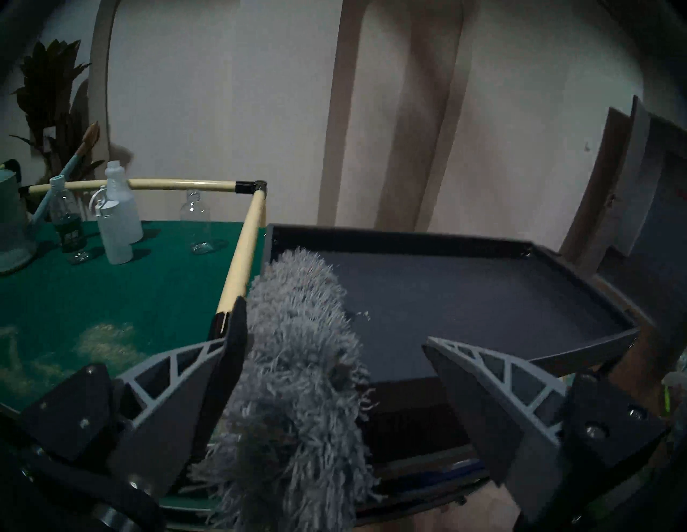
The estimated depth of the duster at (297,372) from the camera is 6.6in.
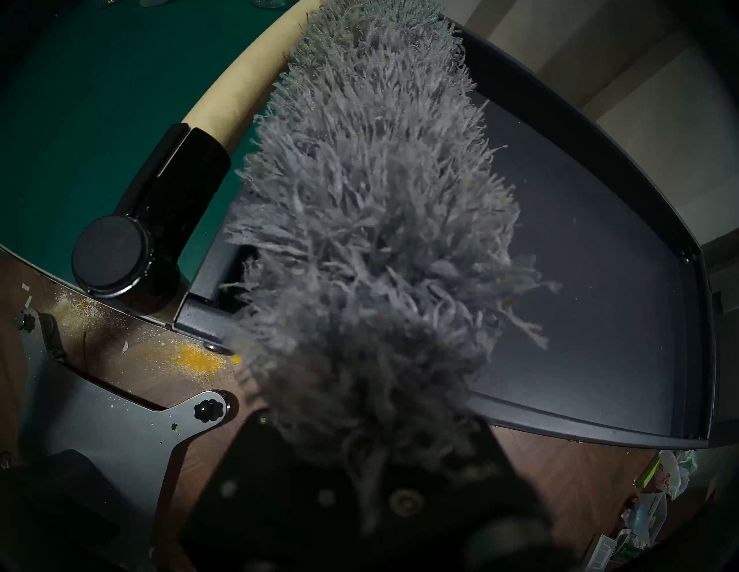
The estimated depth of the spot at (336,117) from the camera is 3.4in.
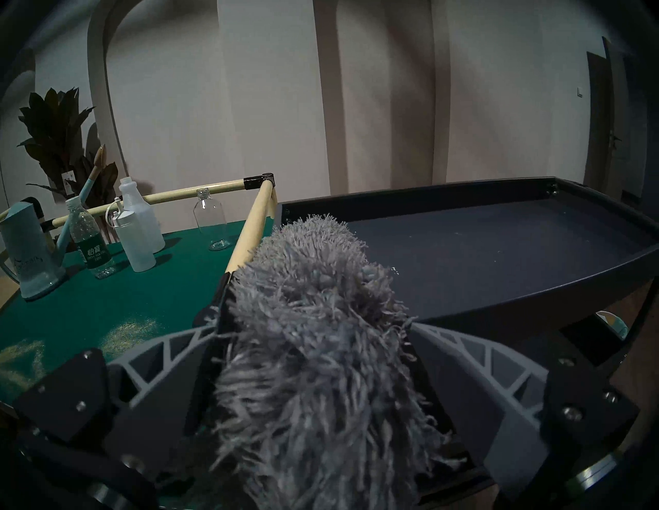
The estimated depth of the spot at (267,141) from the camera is 53.6in.
